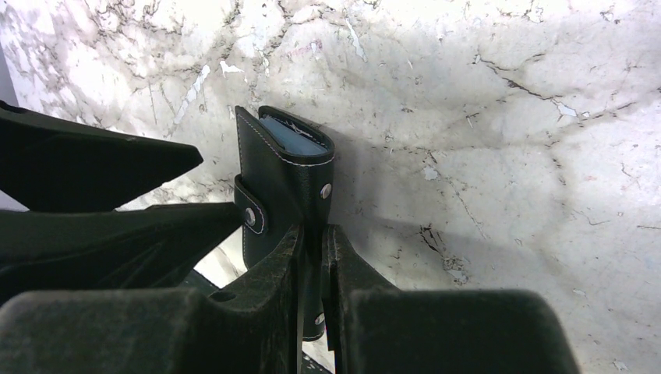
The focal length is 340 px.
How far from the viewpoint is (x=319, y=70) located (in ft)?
0.512

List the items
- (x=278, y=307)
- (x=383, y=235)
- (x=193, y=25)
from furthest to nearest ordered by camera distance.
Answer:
1. (x=193, y=25)
2. (x=383, y=235)
3. (x=278, y=307)

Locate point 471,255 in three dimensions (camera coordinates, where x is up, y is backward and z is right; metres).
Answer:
(-0.027, -0.138, 0.057)

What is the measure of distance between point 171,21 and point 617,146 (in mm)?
240

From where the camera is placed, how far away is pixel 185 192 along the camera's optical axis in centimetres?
26.4

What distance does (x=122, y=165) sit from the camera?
0.164 meters

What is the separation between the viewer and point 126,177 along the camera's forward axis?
0.552ft

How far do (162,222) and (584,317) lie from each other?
15.9 cm

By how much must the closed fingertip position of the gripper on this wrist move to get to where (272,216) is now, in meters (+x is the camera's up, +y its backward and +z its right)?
(0.005, -0.016, -0.023)

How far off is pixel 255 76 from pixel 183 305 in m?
0.168

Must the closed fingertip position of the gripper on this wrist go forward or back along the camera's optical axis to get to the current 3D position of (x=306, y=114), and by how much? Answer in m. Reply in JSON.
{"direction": "forward", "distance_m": 0.019}

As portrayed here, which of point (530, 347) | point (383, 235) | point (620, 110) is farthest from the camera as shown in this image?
point (383, 235)

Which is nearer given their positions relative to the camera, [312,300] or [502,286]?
[502,286]

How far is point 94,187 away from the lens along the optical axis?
6.37 inches

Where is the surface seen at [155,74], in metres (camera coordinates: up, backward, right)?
(0.083, -0.242, -0.128)

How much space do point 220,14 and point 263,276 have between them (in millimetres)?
161

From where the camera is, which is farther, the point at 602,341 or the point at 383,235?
the point at 383,235

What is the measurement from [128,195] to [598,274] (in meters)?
0.208

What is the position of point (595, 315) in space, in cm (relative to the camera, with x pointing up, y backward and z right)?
(-4.4, -11.7, 9.1)

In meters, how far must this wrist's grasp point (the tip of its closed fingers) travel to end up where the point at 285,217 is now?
0.016

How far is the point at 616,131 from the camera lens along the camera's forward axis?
99 millimetres

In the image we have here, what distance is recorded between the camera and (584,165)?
0.348 ft

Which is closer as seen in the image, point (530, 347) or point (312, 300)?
point (530, 347)

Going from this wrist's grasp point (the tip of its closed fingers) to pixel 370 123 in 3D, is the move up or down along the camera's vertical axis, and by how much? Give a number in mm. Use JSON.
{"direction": "up", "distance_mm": 47}

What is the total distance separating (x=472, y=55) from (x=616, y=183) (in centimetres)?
6.1

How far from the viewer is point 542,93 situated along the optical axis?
107mm

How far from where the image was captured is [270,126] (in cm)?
16.2
